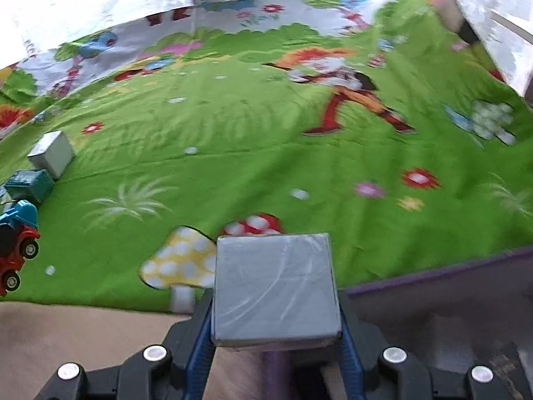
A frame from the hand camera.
Question: Looking at the picture, what's the actual width of the grey box near (275, 296)?
Answer: 0.042 m

